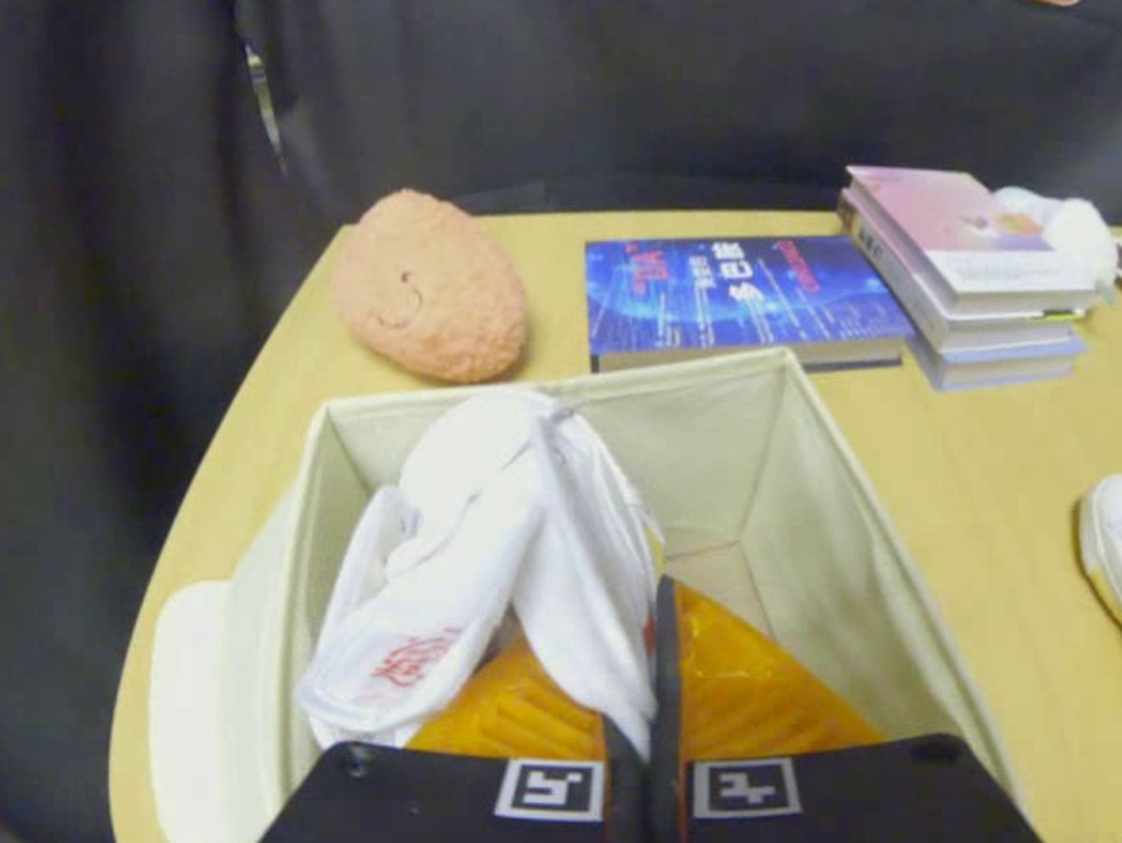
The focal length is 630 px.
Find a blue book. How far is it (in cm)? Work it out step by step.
Pixel: (690, 299)
Edge pixels: (588, 304), (895, 302)
Apparent size = sqrt((895 - 588)^2 + (304 - 302)^2) = 307 px
Actual size: about 25.4 cm
Depth = focal length * actual size / apparent size = 630 * 25.4 / 307 = 52.1 cm
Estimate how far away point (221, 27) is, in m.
0.501
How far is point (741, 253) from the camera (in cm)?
55.2
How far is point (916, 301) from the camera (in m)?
0.493
